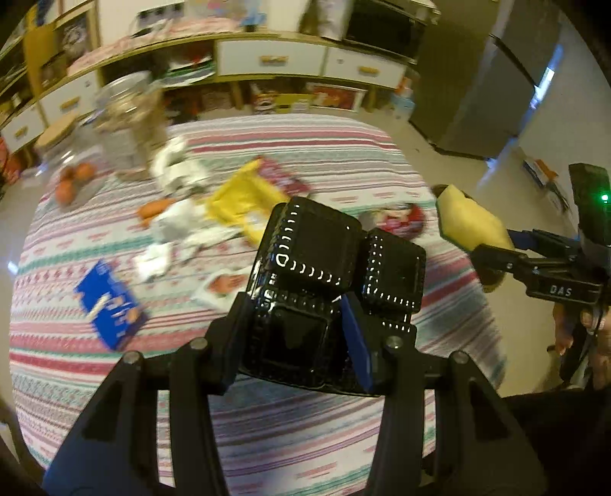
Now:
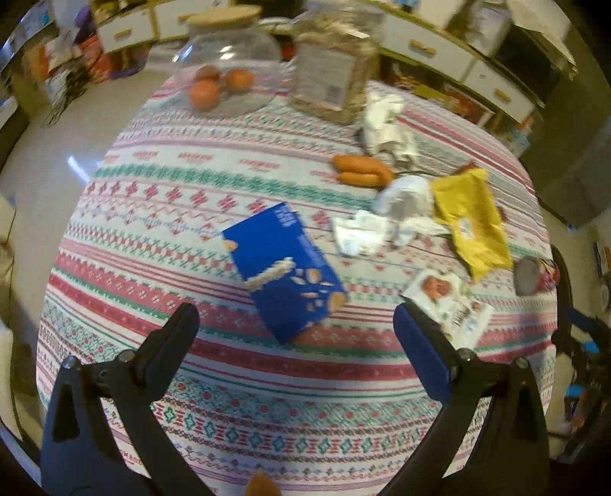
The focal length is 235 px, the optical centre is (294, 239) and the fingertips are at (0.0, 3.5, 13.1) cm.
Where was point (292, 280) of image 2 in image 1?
[107, 308]
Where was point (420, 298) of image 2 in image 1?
[206, 297]
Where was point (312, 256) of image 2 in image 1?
[116, 289]
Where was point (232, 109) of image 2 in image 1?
[84, 197]
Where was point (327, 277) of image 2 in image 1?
[126, 300]
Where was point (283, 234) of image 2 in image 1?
[101, 280]
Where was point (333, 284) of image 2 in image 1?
[130, 303]
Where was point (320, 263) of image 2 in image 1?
[121, 292]
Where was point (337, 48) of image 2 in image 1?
[117, 128]
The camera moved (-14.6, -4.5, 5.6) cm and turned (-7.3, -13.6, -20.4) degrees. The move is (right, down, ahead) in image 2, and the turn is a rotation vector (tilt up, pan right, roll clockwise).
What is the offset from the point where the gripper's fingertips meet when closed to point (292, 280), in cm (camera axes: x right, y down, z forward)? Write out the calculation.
In image 1: (107, 308)
Lens distortion: too large to triangulate
Depth by eye ≈ 15.8 cm
Right of the camera = (x − centre x) × depth ÷ focal length = (292 − 294) × 15.8 ÷ 235 = -0.1 cm
Down from the camera = (y − centre y) × depth ÷ focal length = (280 − 239) × 15.8 ÷ 235 = 2.8 cm
Offset = (right, down, depth) − fingertips = (-0.1, 2.8, 15.8) − (0.0, 3.5, 13.1) = (-0.1, -0.7, 2.7) cm
If I closed now, would that point be between the fingertips? no
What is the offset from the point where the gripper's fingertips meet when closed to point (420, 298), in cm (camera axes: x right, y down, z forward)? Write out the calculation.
In image 1: (206, 297)
Lens distortion: too large to triangulate
Depth by eye ≈ 17.2 cm
Right of the camera ≈ 10.5 cm
Down from the camera ≈ 4.9 cm
Offset = (right, down, depth) − fingertips = (10.5, 4.9, 17.2) − (0.0, 3.5, 13.1) = (10.5, 1.4, 4.1) cm
If I closed now, would that point be between the fingertips? no
